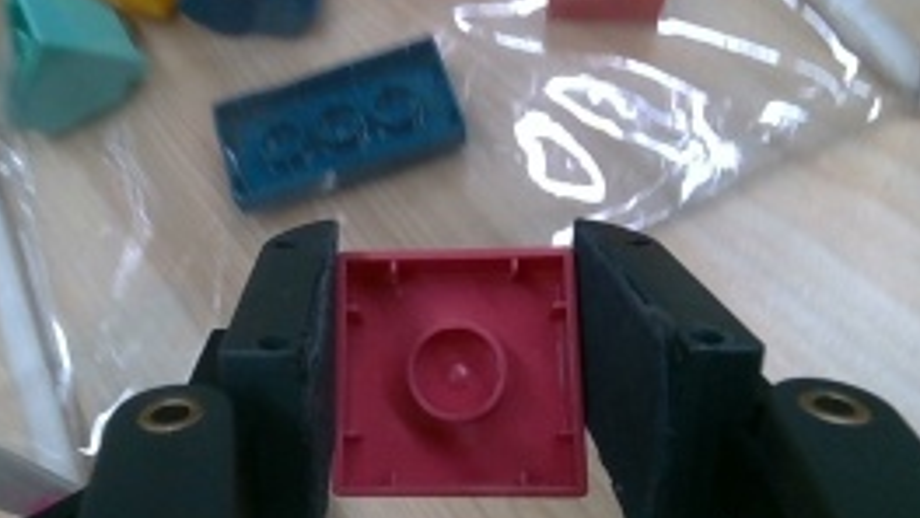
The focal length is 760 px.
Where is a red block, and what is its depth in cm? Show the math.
Position in the image: (456, 323)
Opposite edges: (460, 253), (460, 495)
Apparent span = 495 - 253 = 242 px
Real span ~ 3.0 cm
Depth = focal length * real span / apparent span = 760 * 3.0 / 242 = 9.4 cm
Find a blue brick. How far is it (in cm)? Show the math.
Position in the image: (327, 131)
Opposite edges: (226, 162), (449, 91)
Apparent span = sqrt((449 - 226)**2 + (162 - 91)**2) = 234 px
Real span ~ 6.3 cm
Depth = focal length * real span / apparent span = 760 * 6.3 / 234 = 20.5 cm
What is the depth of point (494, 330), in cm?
9.7
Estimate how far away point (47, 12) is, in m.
0.211
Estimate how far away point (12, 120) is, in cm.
23.3
